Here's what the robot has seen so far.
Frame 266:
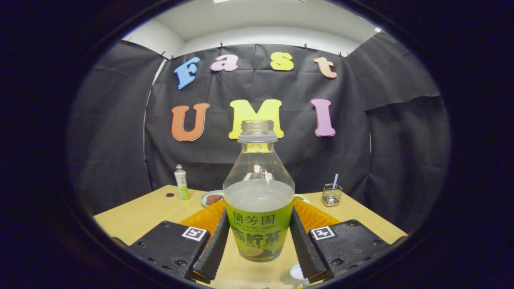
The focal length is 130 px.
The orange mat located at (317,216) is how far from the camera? 8.7 cm
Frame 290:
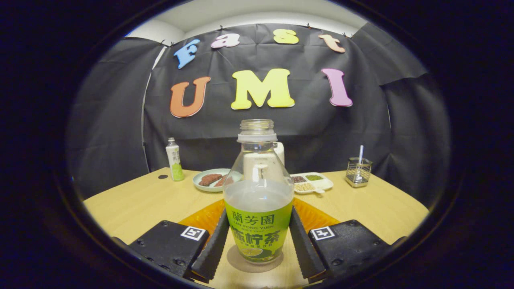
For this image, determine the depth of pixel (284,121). 62.5 cm
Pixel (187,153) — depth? 69.2 cm
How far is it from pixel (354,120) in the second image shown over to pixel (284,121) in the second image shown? 43.1 cm
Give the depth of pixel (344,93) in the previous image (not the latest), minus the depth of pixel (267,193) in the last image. 68.5 cm
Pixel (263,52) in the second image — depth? 60.6 cm
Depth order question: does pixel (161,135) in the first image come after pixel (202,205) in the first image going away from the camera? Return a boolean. True
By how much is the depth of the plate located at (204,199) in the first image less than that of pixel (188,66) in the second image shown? 10.1 cm
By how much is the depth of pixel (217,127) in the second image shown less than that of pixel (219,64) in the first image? 12.4 cm
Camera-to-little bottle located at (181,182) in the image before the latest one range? 54.5 cm
